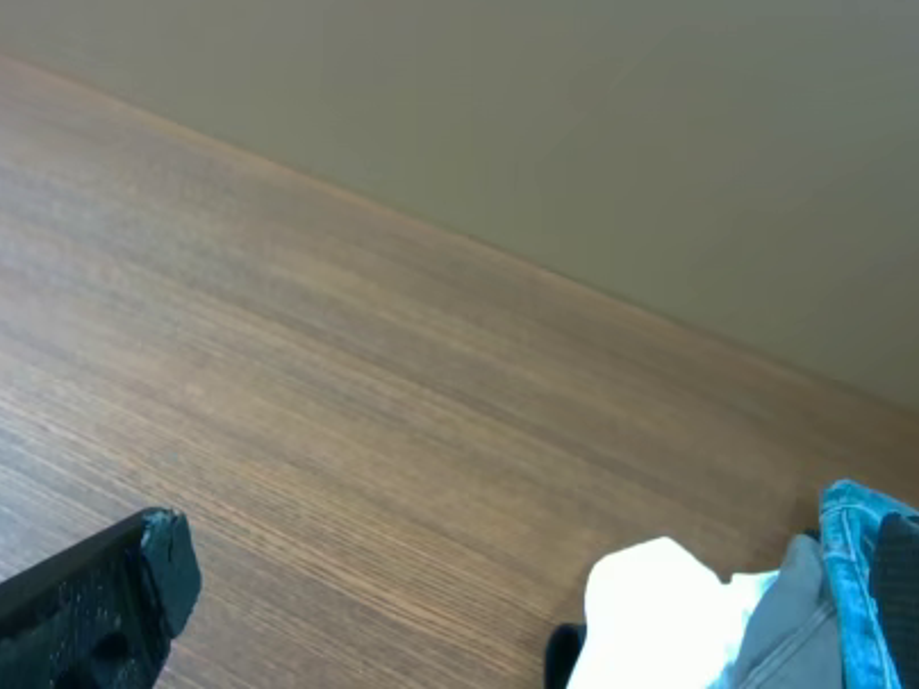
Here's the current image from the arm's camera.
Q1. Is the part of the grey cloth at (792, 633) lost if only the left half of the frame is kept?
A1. Yes

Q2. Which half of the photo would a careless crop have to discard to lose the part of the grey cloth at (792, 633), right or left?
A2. Right

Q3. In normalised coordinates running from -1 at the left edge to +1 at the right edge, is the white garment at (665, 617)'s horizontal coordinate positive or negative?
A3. Positive

